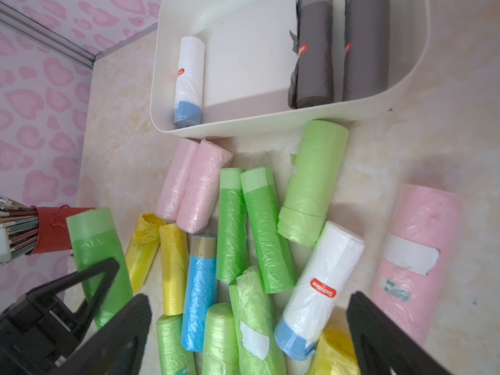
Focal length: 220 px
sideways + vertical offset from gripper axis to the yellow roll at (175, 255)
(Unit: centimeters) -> Aligning the claw with the yellow roll at (175, 255) in the gripper's frame takes 11.1 cm to the left and 17.0 cm down.
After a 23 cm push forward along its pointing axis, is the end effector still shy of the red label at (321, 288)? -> no
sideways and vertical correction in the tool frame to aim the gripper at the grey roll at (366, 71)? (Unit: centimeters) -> The in-plane displacement from the gripper axis to the grey roll at (366, 71) amounts to 12.8 cm to the right and 7.6 cm up.
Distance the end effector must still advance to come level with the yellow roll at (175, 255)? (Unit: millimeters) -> 202 mm ahead.
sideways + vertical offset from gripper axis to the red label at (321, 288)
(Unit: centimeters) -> Aligning the claw with the red label at (321, 288) in the tool frame takes 8.2 cm to the right and 11.8 cm down.
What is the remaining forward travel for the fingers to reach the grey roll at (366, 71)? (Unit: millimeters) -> 200 mm ahead.
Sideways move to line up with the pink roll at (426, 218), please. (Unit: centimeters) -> Should be 15.8 cm to the right.
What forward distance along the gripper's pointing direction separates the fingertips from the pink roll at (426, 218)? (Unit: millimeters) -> 100 mm in the pointing direction.
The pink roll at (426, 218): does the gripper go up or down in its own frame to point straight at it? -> In the gripper frame, pointing straight at the pink roll at (426, 218) requires the gripper to move down.
